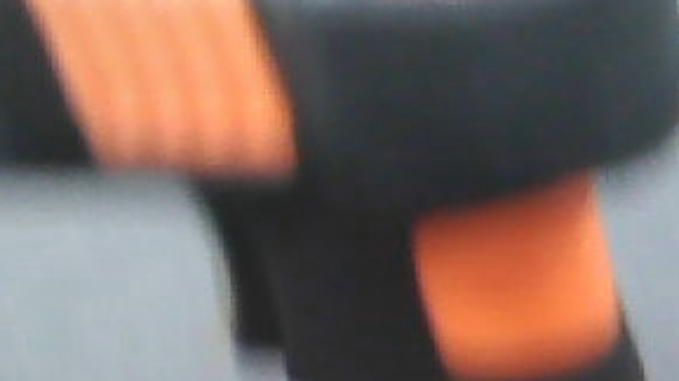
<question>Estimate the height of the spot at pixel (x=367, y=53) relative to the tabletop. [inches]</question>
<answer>It's 6.0 in up.</answer>
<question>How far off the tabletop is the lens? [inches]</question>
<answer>It's 7.3 in up.</answer>
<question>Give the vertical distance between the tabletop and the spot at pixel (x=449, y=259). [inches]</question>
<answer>It's 4.8 in up.</answer>
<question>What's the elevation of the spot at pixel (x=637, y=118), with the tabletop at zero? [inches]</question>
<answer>It's 5.3 in up.</answer>
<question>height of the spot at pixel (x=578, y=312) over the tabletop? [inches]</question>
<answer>It's 4.2 in up.</answer>
